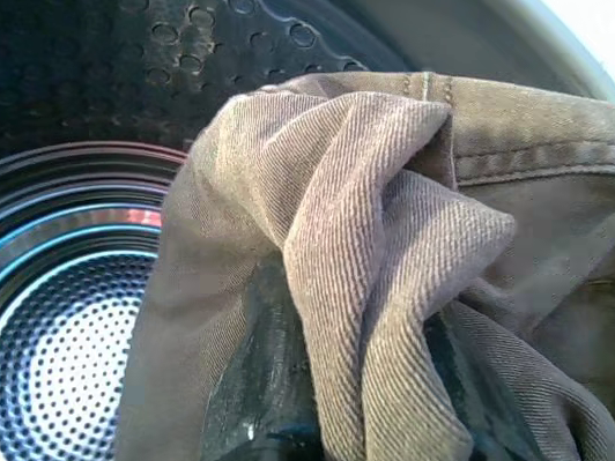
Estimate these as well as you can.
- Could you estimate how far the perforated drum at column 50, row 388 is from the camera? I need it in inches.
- Close to 21.6 in.
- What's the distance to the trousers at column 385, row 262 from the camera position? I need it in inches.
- The camera is 2.5 in from the trousers at column 385, row 262.
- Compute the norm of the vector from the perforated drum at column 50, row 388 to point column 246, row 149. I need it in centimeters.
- Close to 58.9 cm.
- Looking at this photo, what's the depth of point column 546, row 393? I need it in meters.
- Depth: 0.080 m.
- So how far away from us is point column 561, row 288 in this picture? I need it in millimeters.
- I'd say 98 mm.
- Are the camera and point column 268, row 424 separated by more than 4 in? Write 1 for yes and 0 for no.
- 0
